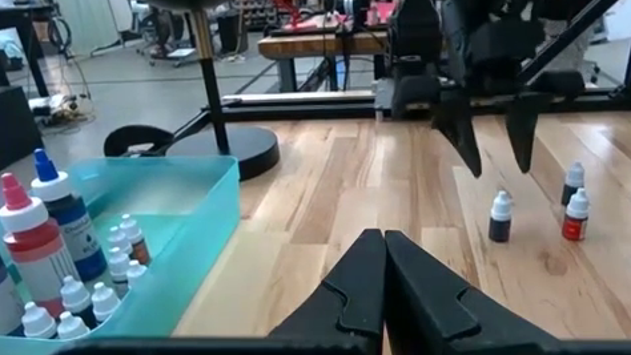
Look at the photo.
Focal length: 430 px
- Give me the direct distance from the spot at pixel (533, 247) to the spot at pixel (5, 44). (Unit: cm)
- 454.2 cm
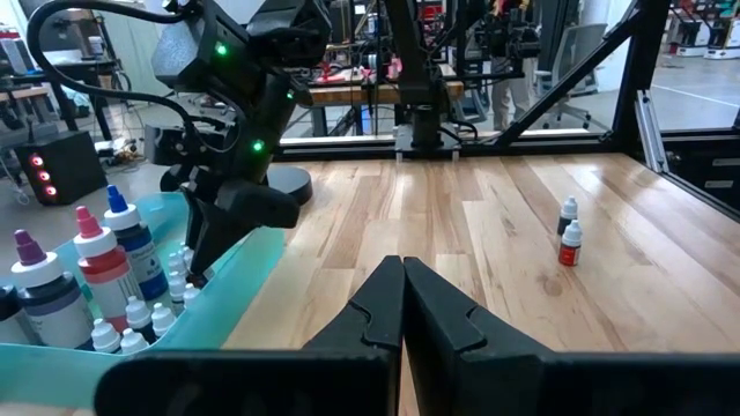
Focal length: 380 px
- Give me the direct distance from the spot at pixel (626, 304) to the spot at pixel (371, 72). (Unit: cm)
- 175.8 cm
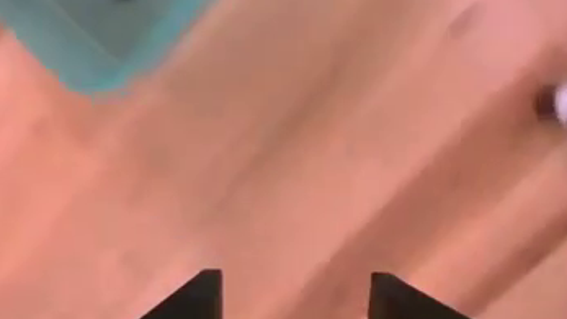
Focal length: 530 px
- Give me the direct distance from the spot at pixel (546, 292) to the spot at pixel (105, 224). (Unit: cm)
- 26.3 cm
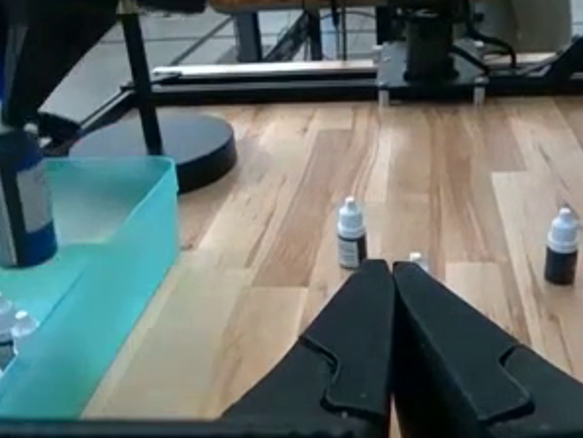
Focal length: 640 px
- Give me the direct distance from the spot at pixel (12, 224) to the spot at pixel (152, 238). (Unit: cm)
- 9.3 cm
